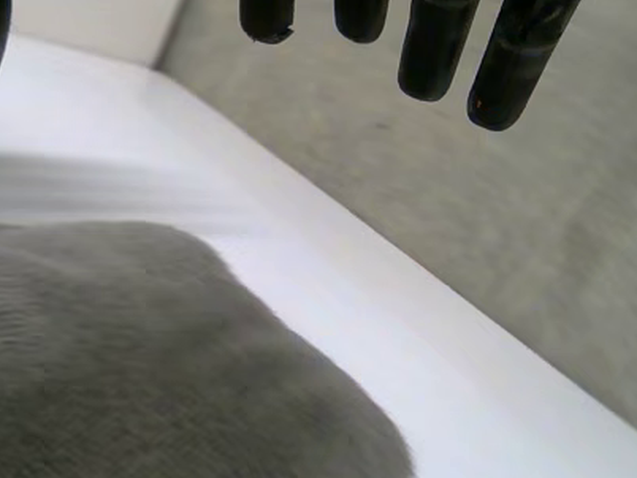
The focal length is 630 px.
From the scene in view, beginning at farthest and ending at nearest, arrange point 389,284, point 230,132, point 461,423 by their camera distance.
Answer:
1. point 230,132
2. point 389,284
3. point 461,423

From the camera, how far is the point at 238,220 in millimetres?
546

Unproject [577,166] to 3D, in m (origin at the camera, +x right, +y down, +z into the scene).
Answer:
(0.237, -0.066, 0.610)

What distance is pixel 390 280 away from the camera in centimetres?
60.1

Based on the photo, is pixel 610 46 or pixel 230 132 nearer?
pixel 610 46

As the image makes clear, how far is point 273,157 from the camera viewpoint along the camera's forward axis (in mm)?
779

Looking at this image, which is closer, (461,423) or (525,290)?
(461,423)

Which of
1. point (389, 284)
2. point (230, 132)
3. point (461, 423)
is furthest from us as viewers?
point (230, 132)

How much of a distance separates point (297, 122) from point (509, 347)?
360mm

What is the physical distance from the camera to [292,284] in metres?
0.491

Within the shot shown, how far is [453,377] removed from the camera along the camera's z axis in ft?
1.621

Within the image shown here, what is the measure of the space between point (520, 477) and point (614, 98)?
0.355m

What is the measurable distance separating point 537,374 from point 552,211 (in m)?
0.155

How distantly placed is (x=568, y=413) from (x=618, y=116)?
266mm

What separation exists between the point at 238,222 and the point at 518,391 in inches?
10.71

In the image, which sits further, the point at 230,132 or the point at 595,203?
the point at 230,132

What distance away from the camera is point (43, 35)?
0.716 metres

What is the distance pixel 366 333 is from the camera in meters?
0.483

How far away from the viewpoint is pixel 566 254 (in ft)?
2.020

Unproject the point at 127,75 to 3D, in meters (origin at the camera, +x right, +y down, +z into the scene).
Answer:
(-0.244, -0.210, 0.780)

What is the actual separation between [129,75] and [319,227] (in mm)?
350

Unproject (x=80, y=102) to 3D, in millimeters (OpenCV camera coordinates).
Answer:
(-236, -136, 599)

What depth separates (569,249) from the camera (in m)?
0.614
